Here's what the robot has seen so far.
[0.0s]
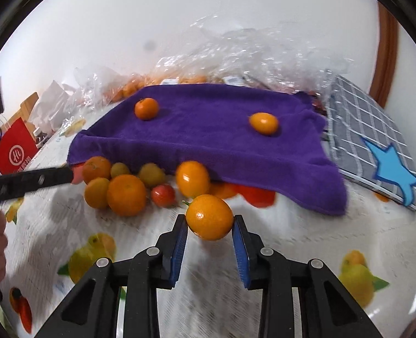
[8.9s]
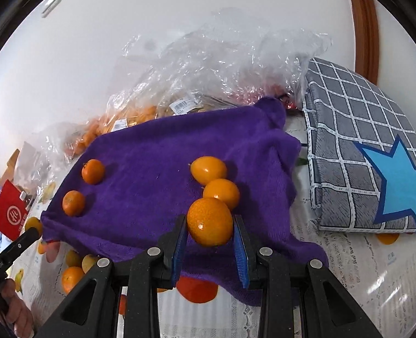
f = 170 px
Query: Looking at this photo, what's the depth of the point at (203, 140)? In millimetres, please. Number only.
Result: 243
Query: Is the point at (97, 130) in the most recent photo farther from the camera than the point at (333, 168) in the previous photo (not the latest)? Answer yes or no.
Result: yes
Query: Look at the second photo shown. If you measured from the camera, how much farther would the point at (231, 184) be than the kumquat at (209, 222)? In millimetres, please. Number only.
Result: 47
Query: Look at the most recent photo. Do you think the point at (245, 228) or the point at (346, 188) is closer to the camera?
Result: point at (245, 228)
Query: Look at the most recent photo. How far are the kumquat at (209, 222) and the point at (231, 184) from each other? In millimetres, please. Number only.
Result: 55
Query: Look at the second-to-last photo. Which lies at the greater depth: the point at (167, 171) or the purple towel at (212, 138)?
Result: purple towel at (212, 138)
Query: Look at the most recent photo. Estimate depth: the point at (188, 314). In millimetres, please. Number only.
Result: 98
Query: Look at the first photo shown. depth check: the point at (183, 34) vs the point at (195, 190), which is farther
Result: point at (183, 34)
